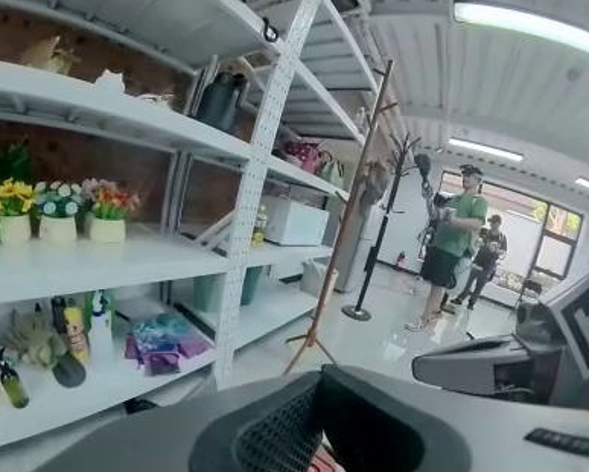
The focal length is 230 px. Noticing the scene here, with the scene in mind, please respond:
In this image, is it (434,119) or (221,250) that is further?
(434,119)

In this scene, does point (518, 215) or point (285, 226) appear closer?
point (285, 226)

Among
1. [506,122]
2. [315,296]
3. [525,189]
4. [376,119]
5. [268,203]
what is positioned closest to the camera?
[376,119]

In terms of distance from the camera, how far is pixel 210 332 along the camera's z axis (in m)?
1.097

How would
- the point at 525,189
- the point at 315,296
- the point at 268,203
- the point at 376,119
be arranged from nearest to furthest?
the point at 376,119
the point at 268,203
the point at 315,296
the point at 525,189

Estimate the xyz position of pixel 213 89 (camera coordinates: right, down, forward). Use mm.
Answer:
(-270, -486, 697)

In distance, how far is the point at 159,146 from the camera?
1.062 m

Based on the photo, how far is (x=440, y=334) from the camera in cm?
194.4

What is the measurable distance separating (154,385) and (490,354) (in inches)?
36.60

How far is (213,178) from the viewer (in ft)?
4.781

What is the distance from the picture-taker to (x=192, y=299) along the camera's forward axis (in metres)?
1.309

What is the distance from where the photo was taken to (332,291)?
255.5cm

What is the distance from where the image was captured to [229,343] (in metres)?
0.974

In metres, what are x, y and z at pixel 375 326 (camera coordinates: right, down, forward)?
(0.713, 0.803, 1.868)

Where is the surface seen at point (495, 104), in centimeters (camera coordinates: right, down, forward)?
(251.1, -180.2, 217.1)

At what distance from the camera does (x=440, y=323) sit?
222.1cm

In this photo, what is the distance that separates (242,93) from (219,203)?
92.7 centimetres

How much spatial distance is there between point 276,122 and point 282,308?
1.127 m

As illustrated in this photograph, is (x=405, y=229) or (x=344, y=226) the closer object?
(x=344, y=226)

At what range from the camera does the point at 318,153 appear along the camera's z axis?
1.570 meters

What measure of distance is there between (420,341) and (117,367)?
83.51 inches

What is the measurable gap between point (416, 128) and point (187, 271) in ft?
15.069

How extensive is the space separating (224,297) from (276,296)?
2.651ft
